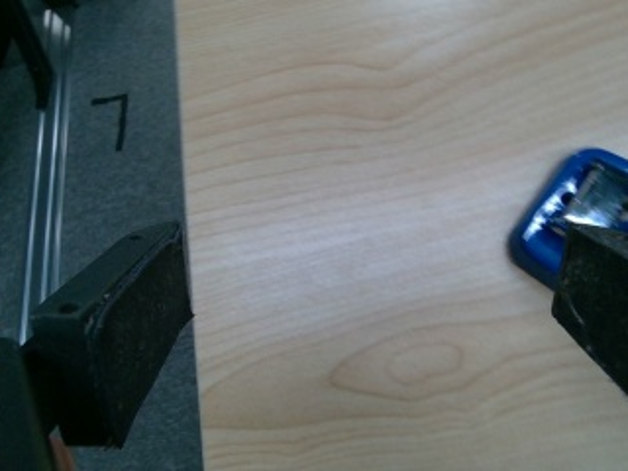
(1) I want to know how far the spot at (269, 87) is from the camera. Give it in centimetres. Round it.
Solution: about 18 centimetres
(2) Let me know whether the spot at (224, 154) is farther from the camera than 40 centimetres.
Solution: no
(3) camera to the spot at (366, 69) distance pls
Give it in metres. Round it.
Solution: about 0.18 metres
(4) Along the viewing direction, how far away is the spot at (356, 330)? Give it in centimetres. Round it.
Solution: about 15 centimetres
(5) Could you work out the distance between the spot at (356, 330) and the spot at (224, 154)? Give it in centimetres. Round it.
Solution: about 9 centimetres
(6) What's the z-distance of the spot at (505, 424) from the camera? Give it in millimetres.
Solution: about 129 millimetres
